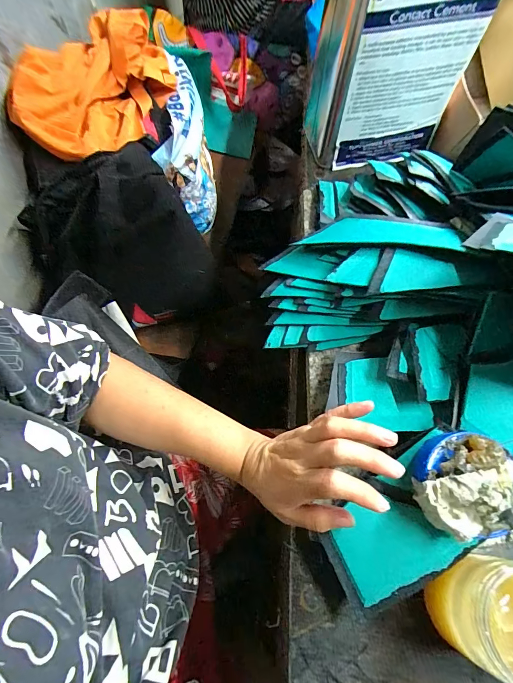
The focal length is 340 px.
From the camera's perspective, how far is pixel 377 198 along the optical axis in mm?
406

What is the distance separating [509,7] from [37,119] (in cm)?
63.6

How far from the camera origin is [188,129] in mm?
600

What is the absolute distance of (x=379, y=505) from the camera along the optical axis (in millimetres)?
238

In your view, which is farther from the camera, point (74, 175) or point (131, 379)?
point (74, 175)

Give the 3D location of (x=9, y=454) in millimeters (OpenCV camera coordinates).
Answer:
(-163, 75, 213)

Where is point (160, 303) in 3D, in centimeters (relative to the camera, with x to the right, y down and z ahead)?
(-16.9, -6.4, 59.3)

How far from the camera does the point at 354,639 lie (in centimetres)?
27.2

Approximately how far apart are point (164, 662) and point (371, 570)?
8.87 inches

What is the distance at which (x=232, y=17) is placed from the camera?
923 millimetres

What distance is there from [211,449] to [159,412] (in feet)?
0.214

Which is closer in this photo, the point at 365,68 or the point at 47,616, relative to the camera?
the point at 47,616

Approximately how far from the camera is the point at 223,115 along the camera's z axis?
895 millimetres

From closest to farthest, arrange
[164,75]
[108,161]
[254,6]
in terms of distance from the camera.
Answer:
1. [108,161]
2. [164,75]
3. [254,6]

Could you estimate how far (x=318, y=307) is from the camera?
361 mm

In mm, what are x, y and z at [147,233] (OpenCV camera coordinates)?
(-166, -162, 518)

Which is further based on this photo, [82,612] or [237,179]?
[237,179]

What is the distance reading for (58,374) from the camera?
0.288 metres

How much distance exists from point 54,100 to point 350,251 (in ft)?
1.804

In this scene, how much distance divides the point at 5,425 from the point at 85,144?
0.507m

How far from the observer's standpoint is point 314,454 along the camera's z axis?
0.263 meters

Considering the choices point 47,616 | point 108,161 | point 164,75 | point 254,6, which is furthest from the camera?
point 254,6

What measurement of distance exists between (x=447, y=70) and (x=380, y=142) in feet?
0.296
